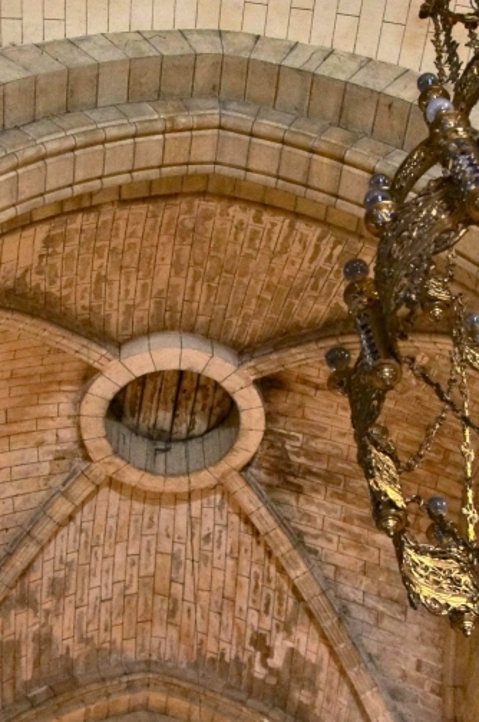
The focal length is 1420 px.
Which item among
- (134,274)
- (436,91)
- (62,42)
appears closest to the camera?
(436,91)

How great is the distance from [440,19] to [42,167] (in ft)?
11.4

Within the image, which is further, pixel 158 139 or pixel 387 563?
pixel 387 563

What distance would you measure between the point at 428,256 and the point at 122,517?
23.7 ft

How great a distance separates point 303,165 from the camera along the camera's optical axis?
9.14 meters

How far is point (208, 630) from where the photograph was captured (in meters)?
12.2

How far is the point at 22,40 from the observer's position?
8.88 metres

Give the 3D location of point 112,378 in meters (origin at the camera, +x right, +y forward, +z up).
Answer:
(-0.98, 10.89, -0.13)

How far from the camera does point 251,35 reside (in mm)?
9204

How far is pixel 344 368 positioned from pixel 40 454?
243 inches

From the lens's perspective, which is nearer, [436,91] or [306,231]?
[436,91]

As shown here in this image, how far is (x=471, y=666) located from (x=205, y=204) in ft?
13.6

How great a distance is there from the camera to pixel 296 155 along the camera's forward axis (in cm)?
912

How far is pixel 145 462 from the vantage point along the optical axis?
37.7 ft

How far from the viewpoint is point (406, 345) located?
403 inches

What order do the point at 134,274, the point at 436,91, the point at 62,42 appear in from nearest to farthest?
the point at 436,91, the point at 62,42, the point at 134,274

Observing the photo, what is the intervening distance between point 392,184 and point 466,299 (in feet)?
13.8

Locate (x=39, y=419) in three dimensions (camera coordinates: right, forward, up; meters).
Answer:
(-1.57, 11.09, -0.46)

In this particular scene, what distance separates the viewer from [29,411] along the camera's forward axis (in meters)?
11.0

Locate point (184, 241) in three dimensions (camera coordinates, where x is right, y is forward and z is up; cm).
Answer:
(-41, 1040, 87)

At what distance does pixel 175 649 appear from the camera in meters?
12.3

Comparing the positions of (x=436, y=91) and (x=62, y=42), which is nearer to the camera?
(x=436, y=91)

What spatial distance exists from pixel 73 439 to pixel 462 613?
676cm
